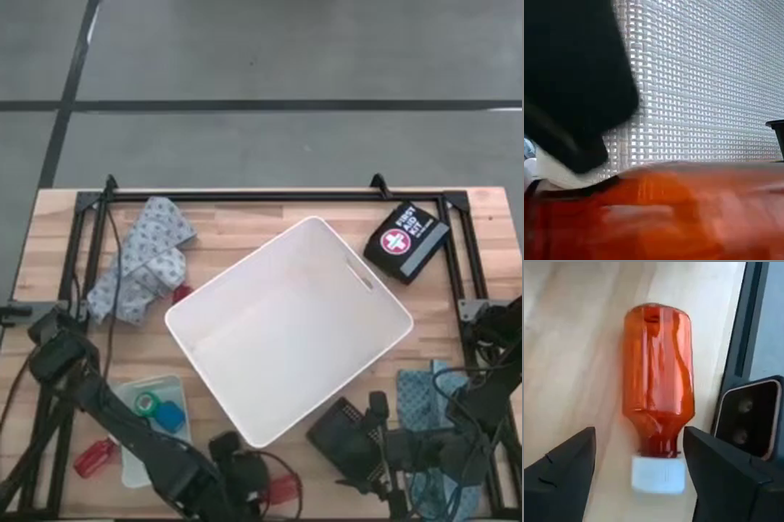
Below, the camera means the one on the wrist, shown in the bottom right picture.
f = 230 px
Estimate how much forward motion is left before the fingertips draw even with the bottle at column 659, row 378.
Something like 32 millimetres.

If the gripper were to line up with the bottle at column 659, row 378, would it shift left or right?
Confirmed: right.

